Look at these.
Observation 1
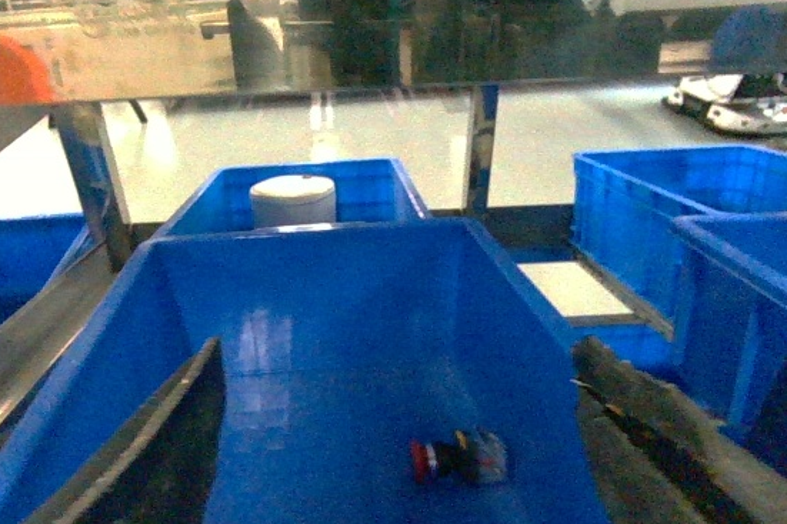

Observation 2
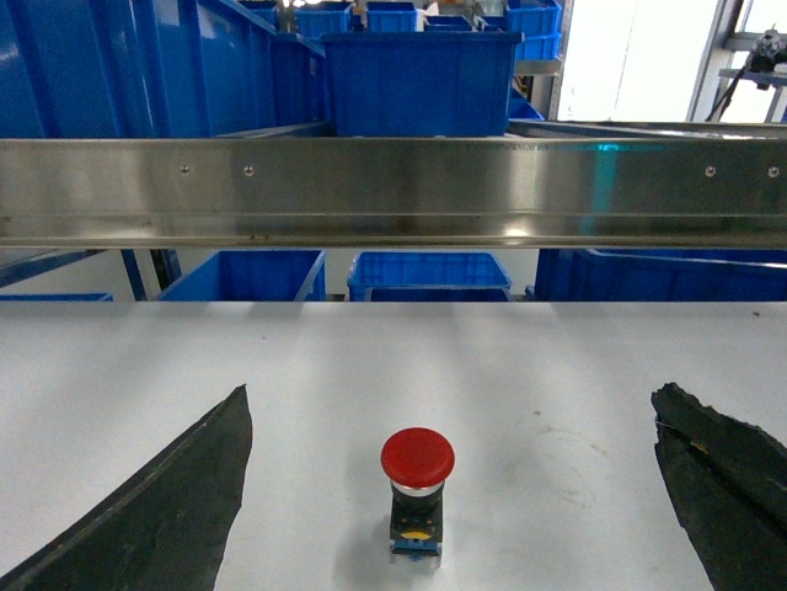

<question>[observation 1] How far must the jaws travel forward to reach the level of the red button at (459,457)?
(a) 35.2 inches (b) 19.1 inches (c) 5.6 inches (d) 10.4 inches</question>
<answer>(d)</answer>
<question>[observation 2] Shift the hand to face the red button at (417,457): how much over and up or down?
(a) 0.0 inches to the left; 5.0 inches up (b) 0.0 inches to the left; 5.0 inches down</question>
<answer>(b)</answer>
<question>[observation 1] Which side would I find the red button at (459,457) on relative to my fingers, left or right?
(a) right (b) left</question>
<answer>(a)</answer>
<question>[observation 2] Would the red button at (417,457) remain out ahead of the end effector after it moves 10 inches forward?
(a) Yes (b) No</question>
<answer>(b)</answer>
